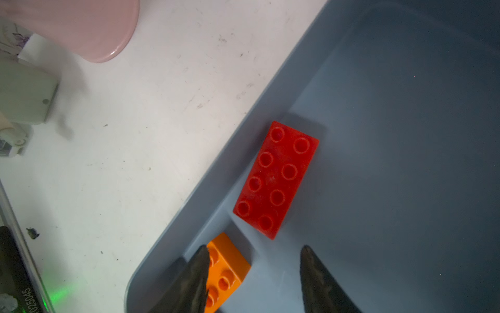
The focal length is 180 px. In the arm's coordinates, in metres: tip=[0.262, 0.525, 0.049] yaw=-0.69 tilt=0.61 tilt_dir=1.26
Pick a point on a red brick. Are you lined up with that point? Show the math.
Red brick: pixel (276, 179)
Spot straight below the gripper: (264, 233)
Gap right in the picture ≈ 0.011 m
Gap up in the picture ≈ 0.038 m
Picture right, in the arm's axes = (cos(yaw), sin(yaw)) = (cos(-0.69), sin(-0.69)) = (0.771, -0.637)
Picture up, in the arm's axes = (-sin(yaw), cos(yaw)) = (0.637, 0.771)
Move = gap right × picture right + gap up × picture up = 0.011 × (0.771, -0.637) + 0.038 × (0.637, 0.771) = (0.033, 0.022) m
Target = tip + move = (0.262, 0.525) + (0.033, 0.022) = (0.295, 0.547) m
Length of the move = √(0.033² + 0.022²) = 0.040 m
Lined up (within 0.02 m)? 0.040 ≥ 0.02, so no
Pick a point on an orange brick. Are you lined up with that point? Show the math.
Orange brick: pixel (230, 268)
Spot straight below the gripper: (264, 233)
Gap right in the picture ≈ -0.019 m
Gap up in the picture ≈ -0.016 m
Picture right, in the arm's axes = (cos(yaw), sin(yaw)) = (cos(-0.69), sin(-0.69)) = (0.771, -0.637)
Picture up, in the arm's axes = (-sin(yaw), cos(yaw)) = (0.637, 0.771)
Move = gap right × picture right + gap up × picture up = -0.019 × (0.771, -0.637) + (-0.016) × (0.637, 0.771) = (-0.025, 0.000) m
Target = tip + move = (0.262, 0.525) + (-0.025, 0.000) = (0.237, 0.525) m
Length of the move = √((-0.025)² + 0.000²) = 0.025 m
Lined up (within 0.02 m)? 0.025 ≥ 0.02, so no
